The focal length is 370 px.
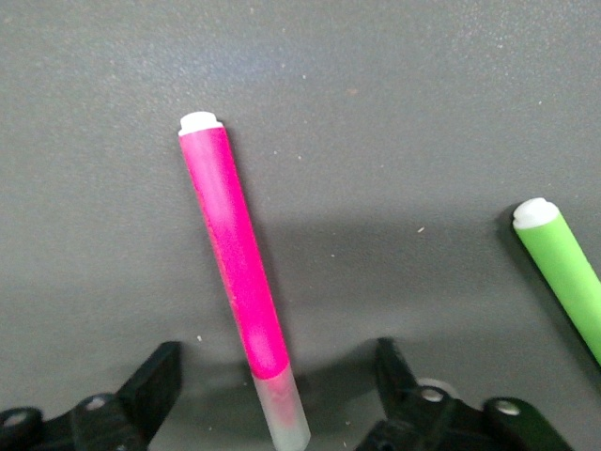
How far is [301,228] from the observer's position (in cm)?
13.7

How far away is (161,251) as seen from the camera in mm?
137

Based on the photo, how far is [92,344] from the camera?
14.3 cm

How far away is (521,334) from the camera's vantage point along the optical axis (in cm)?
14.8

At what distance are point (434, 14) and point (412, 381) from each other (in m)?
0.125

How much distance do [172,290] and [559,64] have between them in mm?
165

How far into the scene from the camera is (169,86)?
0.126 metres

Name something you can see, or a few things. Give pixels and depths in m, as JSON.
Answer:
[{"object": "green pen", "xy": [563, 272], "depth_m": 0.132}, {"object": "pink marker", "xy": [235, 263], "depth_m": 0.126}]

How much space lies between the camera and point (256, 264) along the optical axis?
13.0 centimetres

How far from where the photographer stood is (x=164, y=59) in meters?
0.124

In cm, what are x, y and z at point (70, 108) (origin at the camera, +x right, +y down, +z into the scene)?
(-8.1, -4.2, 12.6)

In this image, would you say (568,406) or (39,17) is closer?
(39,17)

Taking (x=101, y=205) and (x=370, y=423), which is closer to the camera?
(x=101, y=205)

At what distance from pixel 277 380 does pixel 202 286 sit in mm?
46

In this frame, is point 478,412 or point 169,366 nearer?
point 478,412

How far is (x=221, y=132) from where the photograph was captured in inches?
4.74

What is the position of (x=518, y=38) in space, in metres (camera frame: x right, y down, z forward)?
(0.076, -0.067, 0.127)

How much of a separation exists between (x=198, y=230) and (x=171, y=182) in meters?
0.020
